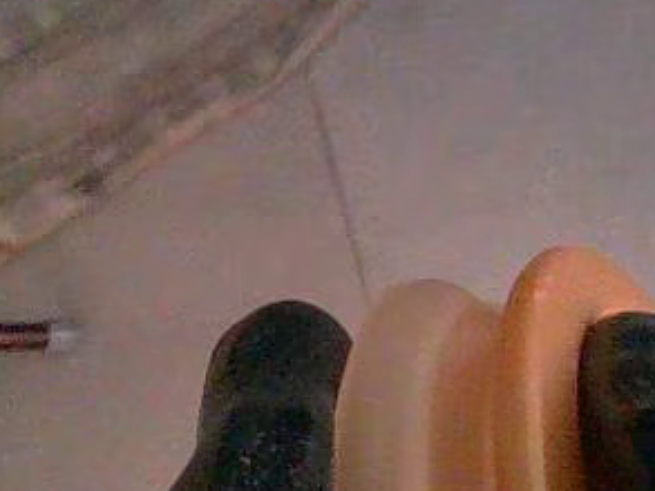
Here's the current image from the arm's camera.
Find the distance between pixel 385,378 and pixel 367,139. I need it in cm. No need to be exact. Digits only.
69
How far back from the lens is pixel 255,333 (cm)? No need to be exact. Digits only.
9
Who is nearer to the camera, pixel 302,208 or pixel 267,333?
pixel 267,333
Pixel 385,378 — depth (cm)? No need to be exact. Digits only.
9
